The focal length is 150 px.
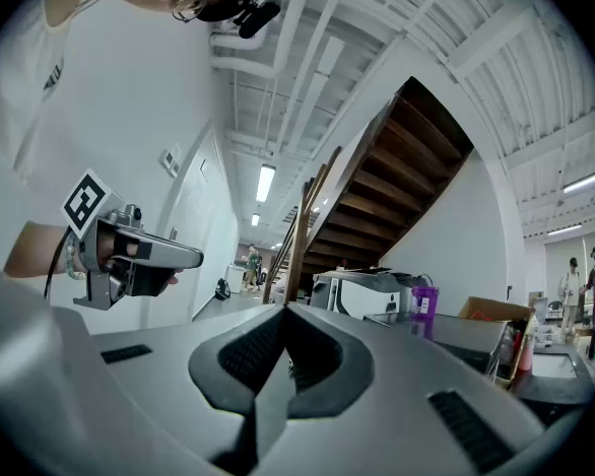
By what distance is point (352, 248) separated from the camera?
2298 millimetres

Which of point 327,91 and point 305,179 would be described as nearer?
point 327,91

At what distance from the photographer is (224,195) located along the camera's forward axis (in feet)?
7.319

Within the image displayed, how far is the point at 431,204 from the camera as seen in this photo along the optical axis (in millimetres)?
1570

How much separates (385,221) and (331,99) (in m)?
1.605

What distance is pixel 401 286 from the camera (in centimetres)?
134.2

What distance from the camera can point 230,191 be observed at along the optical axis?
8.507 ft

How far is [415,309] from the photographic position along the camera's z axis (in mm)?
715

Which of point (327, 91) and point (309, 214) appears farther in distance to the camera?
point (309, 214)

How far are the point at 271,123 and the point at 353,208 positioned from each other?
1.407 m

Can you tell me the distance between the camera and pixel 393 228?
202.1 cm

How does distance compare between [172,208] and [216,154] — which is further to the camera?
[216,154]

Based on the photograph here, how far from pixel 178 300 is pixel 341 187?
6.718ft

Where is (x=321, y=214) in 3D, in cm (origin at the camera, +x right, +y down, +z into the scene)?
(28.7, -27.9, 180.7)

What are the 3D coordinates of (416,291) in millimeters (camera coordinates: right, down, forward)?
(680, 313, 735)

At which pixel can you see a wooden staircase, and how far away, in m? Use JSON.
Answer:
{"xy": [392, 164], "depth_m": 1.259}

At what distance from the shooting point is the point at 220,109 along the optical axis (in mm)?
1091

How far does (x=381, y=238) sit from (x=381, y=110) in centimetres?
167.5
